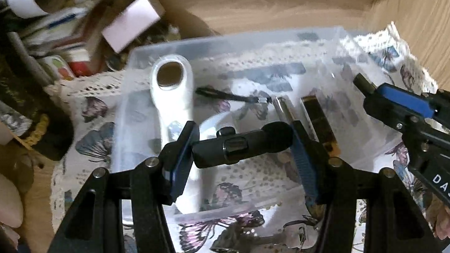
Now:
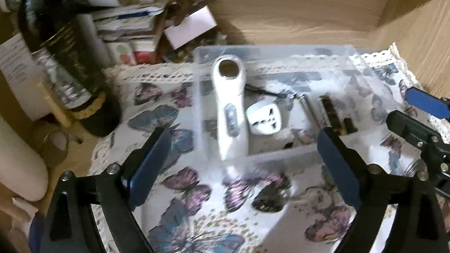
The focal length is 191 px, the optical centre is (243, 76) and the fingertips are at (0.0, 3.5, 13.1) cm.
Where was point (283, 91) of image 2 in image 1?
[254, 93]
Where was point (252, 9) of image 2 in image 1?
out of view
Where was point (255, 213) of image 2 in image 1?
out of view
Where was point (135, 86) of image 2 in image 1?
[80, 101]
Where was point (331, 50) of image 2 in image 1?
[317, 34]
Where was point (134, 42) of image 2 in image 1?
[67, 53]
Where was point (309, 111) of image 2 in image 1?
[289, 118]
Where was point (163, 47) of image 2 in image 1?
[106, 51]
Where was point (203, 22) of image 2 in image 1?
[144, 17]
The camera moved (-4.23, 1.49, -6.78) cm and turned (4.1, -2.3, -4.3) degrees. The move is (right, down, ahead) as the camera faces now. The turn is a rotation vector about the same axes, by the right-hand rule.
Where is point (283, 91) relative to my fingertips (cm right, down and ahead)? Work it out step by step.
Same point in image 1: (254, 93)
Lens distortion: small
With the camera's turn undone = (254, 93) rotated by (-4.1, 2.3, 4.3) degrees = (260, 108)
Disparity in x = 260 - 283 = -23 px
Pixels from centre = 260 - 243 = 17 px
Depth = (focal length · move right - pixels from centre · move ahead) / disparity = (191 · (-4.23) - 17 · (-6.78)) / (-23) = (-807.93 - (-115.26)) / (-23) = -692.67 / (-23) = 30.1 cm
Right of the camera = (x - centre x) · depth / focal length = (283 - 243) · 30.1 / 191 = 6.3 cm
Down from the camera = (y - centre y) · depth / focal length = (91 - 76) · 30.1 / 191 = 2.4 cm
Offset = (right, down, depth) - fingertips = (6.3, 2.4, 30.1) - (0.0, 3.5, 13.1) = (6.3, -1.1, 17.0) cm
Is that point where the fingertips would close? no
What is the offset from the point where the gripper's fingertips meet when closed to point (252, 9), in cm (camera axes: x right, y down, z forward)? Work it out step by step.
Same point in image 1: out of view, so can't triangulate
Estimated depth ≈ 34.2 cm
Right of the camera ≈ 1.7 cm
Down from the camera ≈ -12.5 cm
Offset = (right, down, depth) - fingertips = (1.7, -12.5, 34.2) - (0.0, 3.5, 13.1) = (1.7, -16.0, 21.1) cm
Is that point where the fingertips would close? no
